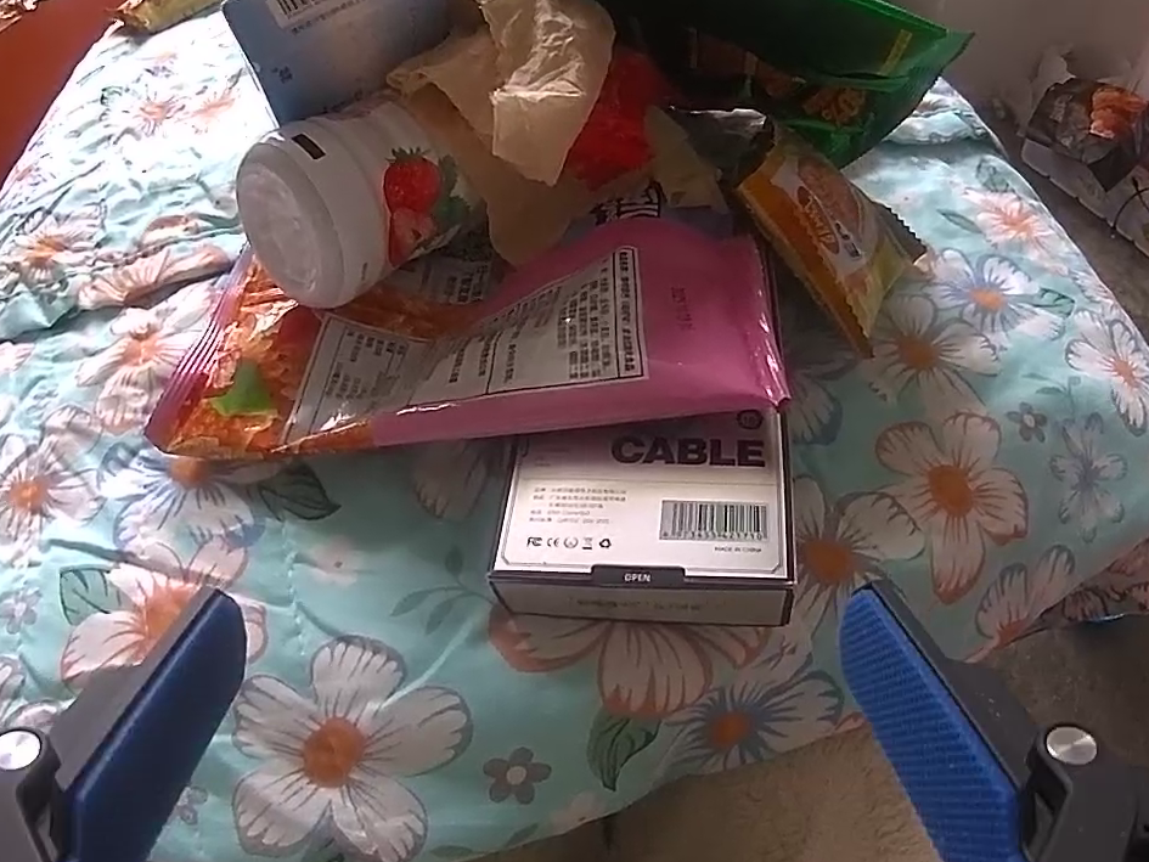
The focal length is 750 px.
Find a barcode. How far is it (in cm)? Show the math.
Pixel: (686, 518)
Opposite edges: (661, 519), (768, 521)
Span in pixels = √((768 - 661)² + (521 - 519)²) = 107 px
Real span ≈ 2.8 cm
Depth = focal length × real span / span in pixels = 750 × 2.8 / 107 = 19.6 cm
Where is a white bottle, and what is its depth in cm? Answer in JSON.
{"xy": [342, 195], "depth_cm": 21.9}
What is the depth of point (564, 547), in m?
0.19
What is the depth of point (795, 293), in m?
0.29
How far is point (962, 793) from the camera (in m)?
0.07
